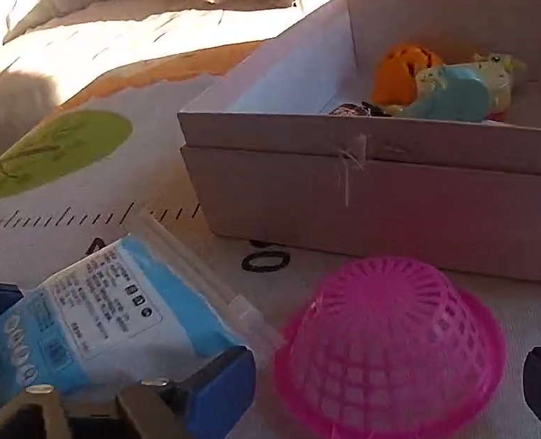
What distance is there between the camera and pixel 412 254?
0.21 metres

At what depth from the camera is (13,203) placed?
36.0 cm

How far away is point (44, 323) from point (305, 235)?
0.386 feet

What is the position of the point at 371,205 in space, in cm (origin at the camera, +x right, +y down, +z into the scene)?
(3.9, -0.6, 20.3)

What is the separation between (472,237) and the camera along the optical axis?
0.19m

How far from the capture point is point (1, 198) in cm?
37.6

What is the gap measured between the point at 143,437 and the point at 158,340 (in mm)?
83

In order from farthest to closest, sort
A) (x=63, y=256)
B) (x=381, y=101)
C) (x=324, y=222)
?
(x=381, y=101)
(x=63, y=256)
(x=324, y=222)

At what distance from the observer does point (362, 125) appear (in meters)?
0.18

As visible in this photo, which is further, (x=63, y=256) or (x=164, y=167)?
(x=164, y=167)

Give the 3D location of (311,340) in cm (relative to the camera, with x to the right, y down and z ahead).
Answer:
(1.1, 3.5, 14.8)

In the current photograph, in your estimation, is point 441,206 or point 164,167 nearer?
point 441,206

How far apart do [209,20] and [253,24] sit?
3.69 inches

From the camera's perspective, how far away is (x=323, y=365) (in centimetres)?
14.3

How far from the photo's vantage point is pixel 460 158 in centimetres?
17.2

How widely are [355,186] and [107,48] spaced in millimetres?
959

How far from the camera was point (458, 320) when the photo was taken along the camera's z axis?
0.451ft

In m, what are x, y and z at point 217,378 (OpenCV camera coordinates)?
(-0.013, 0.035, 0.112)

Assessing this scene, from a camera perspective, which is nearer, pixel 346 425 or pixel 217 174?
pixel 346 425

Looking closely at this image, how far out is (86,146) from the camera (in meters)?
0.41

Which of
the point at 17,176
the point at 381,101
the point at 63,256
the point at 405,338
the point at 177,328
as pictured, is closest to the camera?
the point at 405,338

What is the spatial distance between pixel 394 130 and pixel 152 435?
135mm

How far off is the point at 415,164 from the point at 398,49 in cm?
18.1
